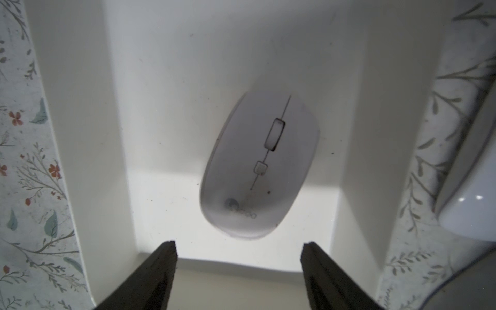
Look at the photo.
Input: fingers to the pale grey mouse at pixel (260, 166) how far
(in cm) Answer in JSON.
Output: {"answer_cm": 4.5}
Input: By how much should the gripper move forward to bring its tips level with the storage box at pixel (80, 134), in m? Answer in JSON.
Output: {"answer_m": 0.037}
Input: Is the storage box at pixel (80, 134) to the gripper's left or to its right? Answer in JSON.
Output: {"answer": "left"}
